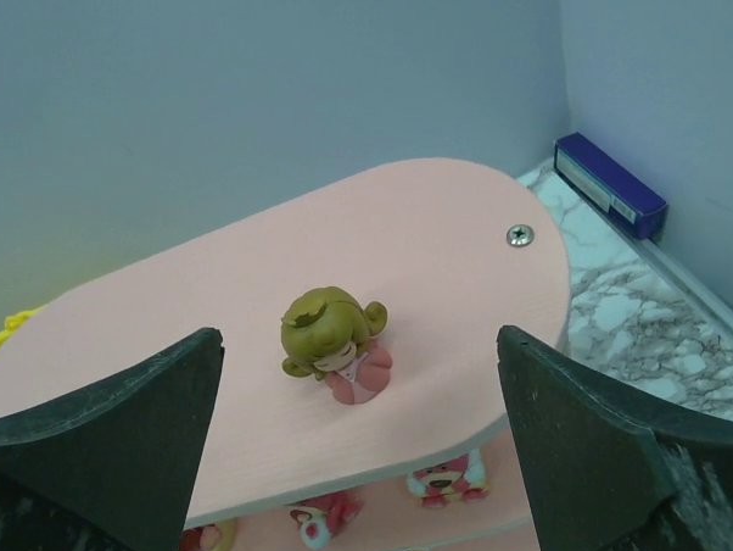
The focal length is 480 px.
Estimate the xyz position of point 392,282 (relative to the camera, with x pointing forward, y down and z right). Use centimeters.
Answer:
(24.6, 0.3, 1.4)

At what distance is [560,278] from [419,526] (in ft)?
0.703

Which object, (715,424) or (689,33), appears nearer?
(715,424)

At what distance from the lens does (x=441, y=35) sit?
0.565m

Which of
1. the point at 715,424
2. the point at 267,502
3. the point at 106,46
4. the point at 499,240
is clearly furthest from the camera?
the point at 106,46

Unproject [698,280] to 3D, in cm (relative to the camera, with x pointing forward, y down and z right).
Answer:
(56.2, 0.7, 40.1)

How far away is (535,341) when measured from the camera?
0.412 feet

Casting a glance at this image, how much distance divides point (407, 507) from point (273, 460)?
0.167 metres

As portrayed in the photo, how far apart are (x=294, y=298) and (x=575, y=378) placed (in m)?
0.187

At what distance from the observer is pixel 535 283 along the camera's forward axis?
0.704ft

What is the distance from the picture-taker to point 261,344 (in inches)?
10.01

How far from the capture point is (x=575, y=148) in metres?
0.687

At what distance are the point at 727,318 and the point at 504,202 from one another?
434 mm

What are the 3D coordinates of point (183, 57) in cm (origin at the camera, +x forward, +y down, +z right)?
(50.6, -23.0, -19.4)

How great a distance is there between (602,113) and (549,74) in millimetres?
90

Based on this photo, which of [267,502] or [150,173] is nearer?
[267,502]

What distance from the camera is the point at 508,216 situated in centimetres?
24.3

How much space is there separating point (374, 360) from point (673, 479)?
6.15 inches

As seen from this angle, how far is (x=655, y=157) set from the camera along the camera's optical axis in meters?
0.548

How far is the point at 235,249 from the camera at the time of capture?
310 millimetres

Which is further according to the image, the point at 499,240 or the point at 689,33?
the point at 689,33

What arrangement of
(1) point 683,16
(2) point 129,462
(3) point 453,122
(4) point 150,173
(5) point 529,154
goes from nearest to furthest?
(2) point 129,462
(1) point 683,16
(4) point 150,173
(3) point 453,122
(5) point 529,154

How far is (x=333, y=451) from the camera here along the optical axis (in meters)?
0.204
